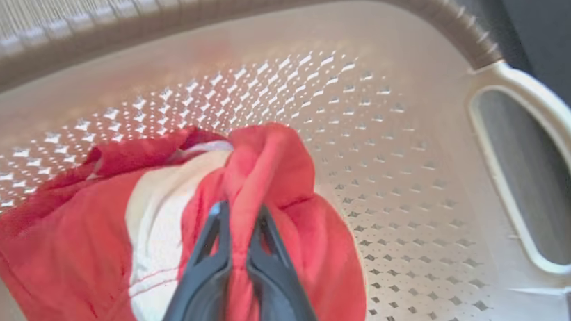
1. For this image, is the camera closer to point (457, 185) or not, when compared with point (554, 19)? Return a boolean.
true
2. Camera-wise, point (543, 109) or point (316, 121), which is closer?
point (543, 109)
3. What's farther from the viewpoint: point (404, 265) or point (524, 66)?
point (524, 66)
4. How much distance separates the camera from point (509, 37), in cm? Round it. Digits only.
37
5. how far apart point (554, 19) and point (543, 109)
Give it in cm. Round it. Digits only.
24
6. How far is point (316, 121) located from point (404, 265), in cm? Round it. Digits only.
12
